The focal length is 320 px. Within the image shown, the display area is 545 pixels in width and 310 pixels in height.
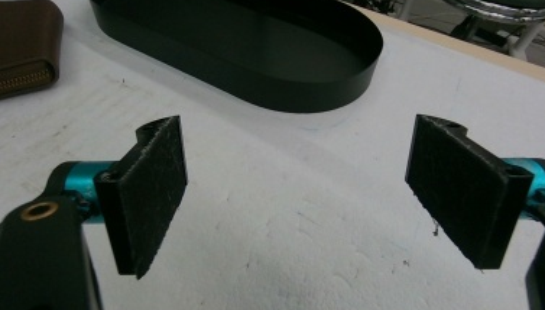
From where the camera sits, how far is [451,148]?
9.0 centimetres

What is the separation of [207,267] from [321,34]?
0.845 ft

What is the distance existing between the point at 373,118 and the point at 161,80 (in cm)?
17.3

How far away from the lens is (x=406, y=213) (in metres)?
0.19

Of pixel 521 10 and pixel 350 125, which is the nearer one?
pixel 350 125

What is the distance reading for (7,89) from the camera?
0.716 ft

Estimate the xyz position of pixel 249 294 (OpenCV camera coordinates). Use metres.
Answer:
(-0.011, 0.068, 0.152)

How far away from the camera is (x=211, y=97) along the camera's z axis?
24.5 centimetres

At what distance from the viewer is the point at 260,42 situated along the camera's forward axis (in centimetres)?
30.3

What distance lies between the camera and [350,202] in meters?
0.19

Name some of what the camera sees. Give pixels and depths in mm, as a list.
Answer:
- tray (240, 36): 307 mm
- pouch (9, 44): 225 mm

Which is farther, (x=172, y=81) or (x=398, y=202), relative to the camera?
(x=172, y=81)

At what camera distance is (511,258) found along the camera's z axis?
177 mm

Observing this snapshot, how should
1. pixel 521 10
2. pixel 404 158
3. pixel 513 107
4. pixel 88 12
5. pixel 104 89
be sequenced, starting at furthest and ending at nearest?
pixel 521 10
pixel 88 12
pixel 513 107
pixel 104 89
pixel 404 158

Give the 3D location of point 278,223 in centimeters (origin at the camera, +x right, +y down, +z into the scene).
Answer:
(0.3, 3.9, 17.8)

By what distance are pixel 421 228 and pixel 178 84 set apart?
20.2 cm

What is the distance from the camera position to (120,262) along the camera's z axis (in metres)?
0.07

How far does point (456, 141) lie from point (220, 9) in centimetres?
31.4
